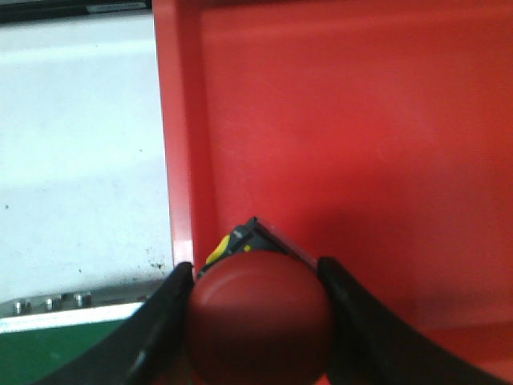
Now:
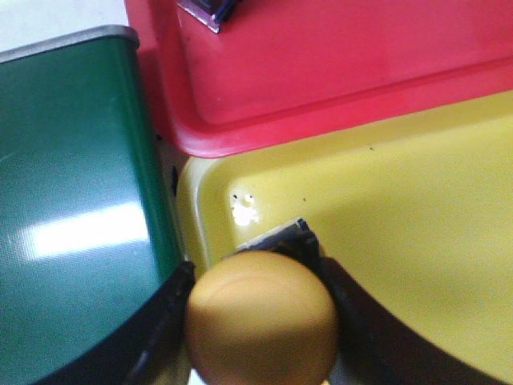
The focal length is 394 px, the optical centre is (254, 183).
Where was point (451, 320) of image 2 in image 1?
out of view
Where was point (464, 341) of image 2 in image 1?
out of view
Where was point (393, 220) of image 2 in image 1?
out of view
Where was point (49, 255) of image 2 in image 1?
out of view
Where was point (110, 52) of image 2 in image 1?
hidden
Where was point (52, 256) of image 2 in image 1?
out of view
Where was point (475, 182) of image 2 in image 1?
out of view
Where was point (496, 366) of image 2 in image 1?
out of view
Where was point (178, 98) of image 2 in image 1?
hidden
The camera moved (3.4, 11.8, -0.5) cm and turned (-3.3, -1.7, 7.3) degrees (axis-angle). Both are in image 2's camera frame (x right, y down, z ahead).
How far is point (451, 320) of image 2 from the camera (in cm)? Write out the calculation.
Same point in image 1: out of view, so can't triangulate
Depth ≈ 23.9 cm
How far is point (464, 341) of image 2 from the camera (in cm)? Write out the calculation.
Same point in image 1: out of view, so can't triangulate
Depth ≈ 23.8 cm
